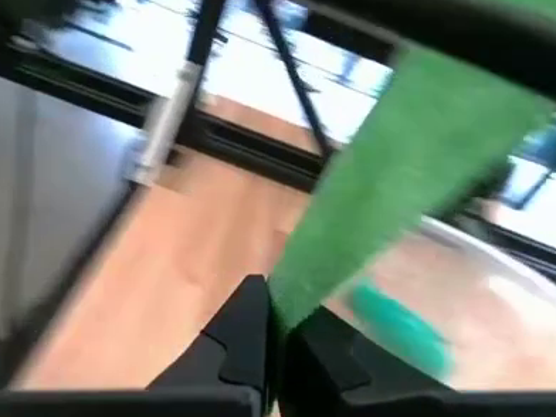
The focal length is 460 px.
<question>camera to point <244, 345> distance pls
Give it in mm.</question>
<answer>70 mm</answer>
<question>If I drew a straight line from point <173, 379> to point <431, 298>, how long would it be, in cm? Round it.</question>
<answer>50 cm</answer>
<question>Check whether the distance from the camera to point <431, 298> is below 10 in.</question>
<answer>no</answer>
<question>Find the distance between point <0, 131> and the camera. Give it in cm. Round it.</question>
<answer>158 cm</answer>
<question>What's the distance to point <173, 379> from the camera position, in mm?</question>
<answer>59 mm</answer>
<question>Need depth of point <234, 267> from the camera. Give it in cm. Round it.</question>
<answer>44 cm</answer>
